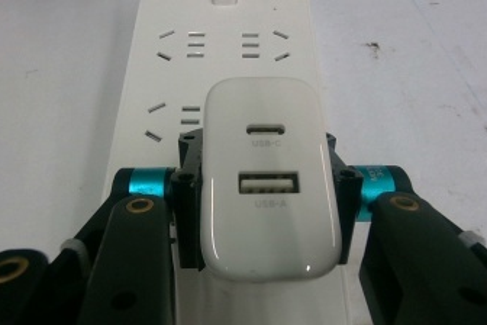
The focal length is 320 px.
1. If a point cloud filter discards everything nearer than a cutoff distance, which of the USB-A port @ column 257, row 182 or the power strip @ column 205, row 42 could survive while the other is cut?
The power strip
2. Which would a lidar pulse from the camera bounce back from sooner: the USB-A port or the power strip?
The USB-A port
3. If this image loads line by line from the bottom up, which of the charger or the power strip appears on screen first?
The charger
